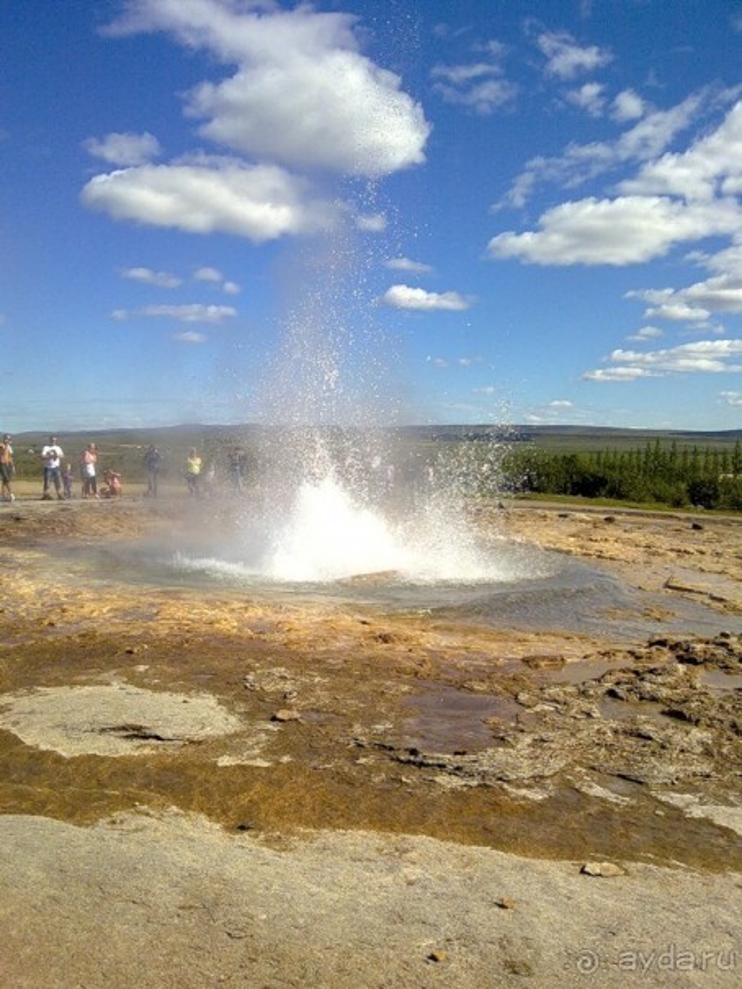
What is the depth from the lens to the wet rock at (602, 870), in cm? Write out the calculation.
Opposite edges: (579, 870), (625, 870)
Real size across the view ≈ 22.0 cm
Size in the image = 625 - 579 = 46 px
Focal length ≈ 830 px
Depth = focal length * real size / size in the image = 830 * 22.0 / 46 = 397.0 cm
